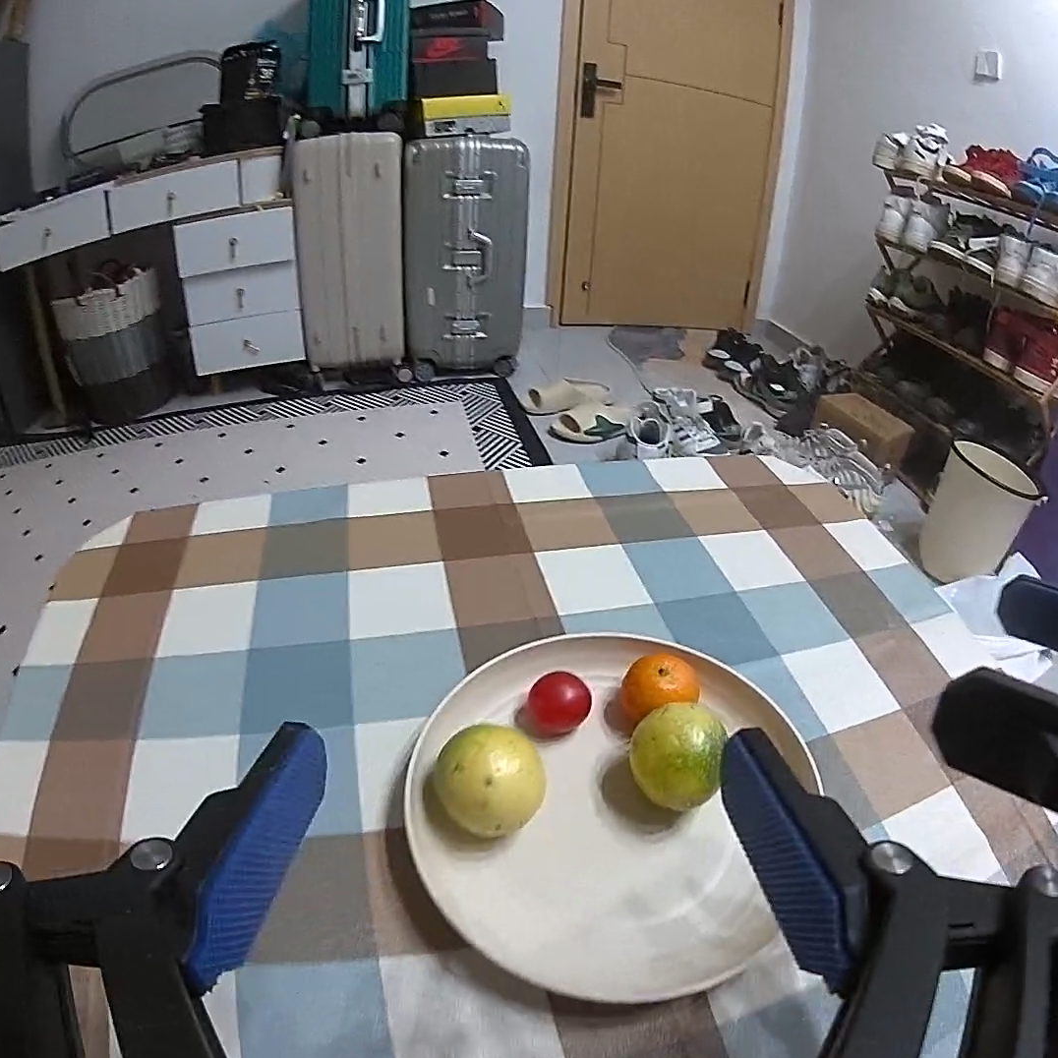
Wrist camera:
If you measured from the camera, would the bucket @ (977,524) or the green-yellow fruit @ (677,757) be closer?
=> The green-yellow fruit
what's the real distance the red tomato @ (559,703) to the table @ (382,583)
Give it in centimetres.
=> 19.1 centimetres
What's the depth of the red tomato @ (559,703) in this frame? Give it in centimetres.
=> 35.2 centimetres
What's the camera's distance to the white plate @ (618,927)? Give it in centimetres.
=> 26.9 centimetres
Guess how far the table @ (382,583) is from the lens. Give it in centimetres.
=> 47.1 centimetres
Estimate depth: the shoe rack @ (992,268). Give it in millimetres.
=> 1163 millimetres
